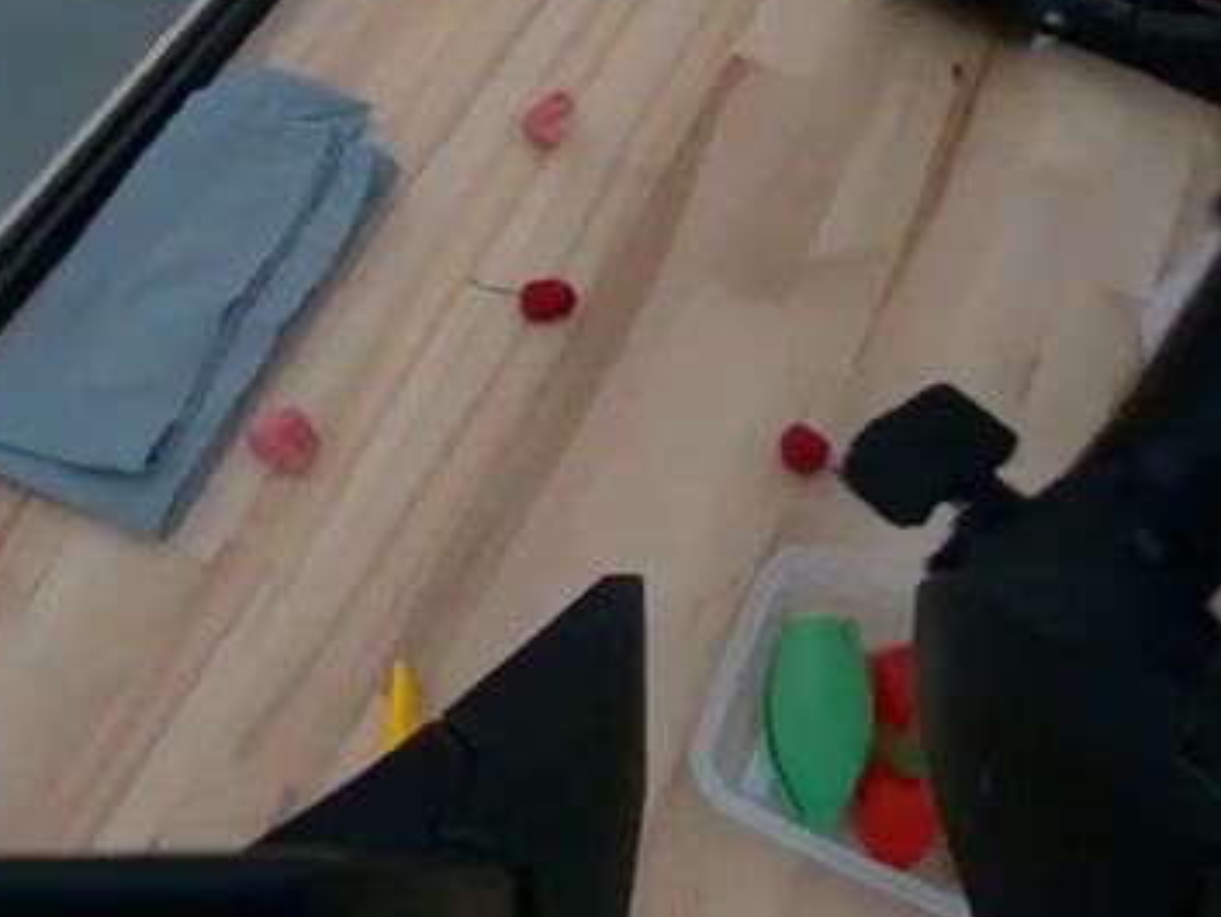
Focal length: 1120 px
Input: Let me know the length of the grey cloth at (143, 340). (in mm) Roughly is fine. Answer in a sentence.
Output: End to end, the grey cloth at (143, 340) spans about 249 mm.
